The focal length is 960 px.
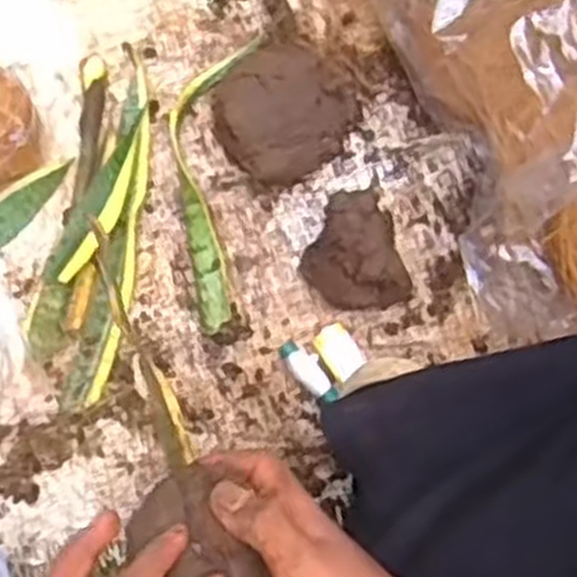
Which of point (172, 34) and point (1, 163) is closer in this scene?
point (1, 163)

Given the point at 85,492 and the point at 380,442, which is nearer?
the point at 380,442

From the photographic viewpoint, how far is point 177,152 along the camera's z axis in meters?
0.756

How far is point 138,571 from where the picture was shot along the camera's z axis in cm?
42.8

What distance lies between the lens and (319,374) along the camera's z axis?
70.5 centimetres

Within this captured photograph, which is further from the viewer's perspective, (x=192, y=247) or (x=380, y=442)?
(x=192, y=247)

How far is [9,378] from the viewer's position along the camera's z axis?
2.314ft

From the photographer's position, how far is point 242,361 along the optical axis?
0.722 meters

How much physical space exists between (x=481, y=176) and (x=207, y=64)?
240 millimetres

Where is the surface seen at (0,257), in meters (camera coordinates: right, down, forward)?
(-0.218, -0.023, 0.731)

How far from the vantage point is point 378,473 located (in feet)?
1.981

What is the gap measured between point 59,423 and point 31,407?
24 millimetres

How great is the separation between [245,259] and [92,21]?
0.240 meters

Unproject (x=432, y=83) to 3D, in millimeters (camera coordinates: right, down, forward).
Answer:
(111, -158, 738)

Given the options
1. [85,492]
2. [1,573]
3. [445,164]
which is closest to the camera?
[1,573]

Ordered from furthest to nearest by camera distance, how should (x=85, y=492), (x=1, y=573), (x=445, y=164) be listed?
(x=445, y=164)
(x=85, y=492)
(x=1, y=573)

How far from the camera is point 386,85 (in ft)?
2.573

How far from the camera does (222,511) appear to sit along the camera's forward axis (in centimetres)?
45.7

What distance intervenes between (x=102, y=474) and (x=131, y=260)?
6.30 inches

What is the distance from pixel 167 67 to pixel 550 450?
441 mm

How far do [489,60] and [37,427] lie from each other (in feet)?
1.384

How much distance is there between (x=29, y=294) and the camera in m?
0.724

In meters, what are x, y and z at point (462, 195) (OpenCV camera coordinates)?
(0.137, -0.074, 0.759)
